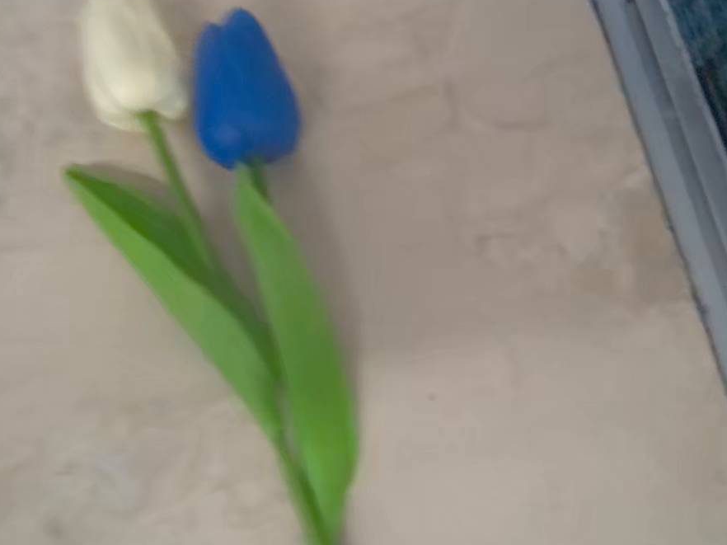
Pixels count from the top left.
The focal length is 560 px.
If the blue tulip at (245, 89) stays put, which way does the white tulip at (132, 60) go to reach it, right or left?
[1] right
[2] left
1
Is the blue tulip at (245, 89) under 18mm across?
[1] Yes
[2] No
2
